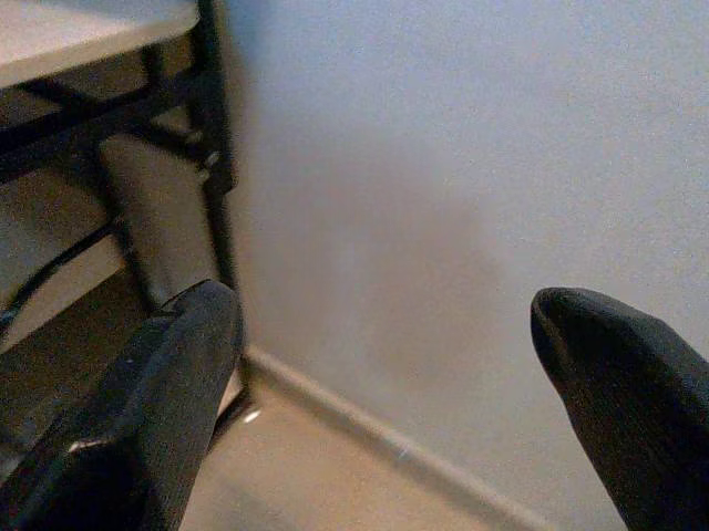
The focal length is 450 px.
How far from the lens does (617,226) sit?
1.170 ft

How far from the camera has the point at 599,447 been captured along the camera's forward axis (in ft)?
0.257

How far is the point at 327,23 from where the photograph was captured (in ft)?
1.266

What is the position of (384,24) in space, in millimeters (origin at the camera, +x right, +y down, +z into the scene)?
(24, -192, 362)

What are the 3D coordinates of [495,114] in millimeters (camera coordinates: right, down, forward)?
(112, -118, 357)

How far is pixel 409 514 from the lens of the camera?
733 millimetres

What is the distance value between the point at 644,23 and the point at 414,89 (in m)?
0.164

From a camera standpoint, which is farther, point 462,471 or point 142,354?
point 462,471

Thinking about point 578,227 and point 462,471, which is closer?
point 578,227

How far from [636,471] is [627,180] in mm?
324

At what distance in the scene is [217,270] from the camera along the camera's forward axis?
66.3cm

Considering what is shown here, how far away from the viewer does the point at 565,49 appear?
1.006 ft

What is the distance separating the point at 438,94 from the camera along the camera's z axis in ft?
1.221

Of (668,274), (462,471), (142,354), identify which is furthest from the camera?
(462,471)

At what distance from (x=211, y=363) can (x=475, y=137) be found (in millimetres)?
344

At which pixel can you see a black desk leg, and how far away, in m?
(216, 100), 0.475 m

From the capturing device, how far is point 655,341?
0.229 ft

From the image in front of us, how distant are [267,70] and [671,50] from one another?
0.333m
